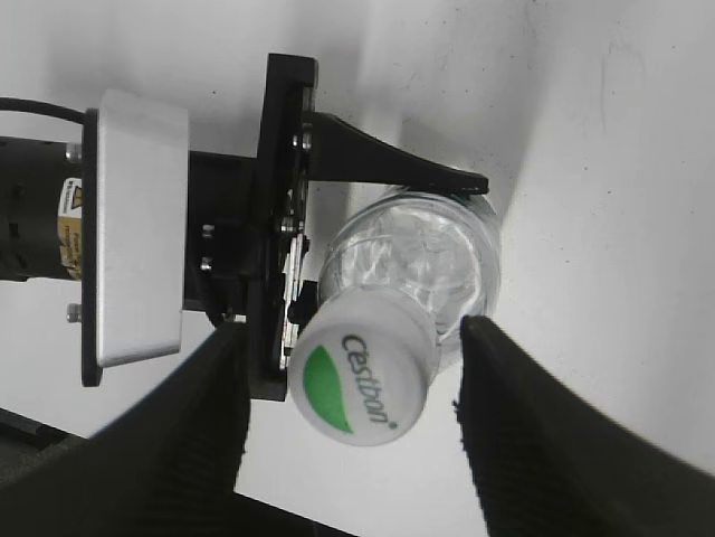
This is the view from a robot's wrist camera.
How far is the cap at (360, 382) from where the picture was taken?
Around 0.116m

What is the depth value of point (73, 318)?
Around 0.152m

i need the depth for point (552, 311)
Around 0.279m

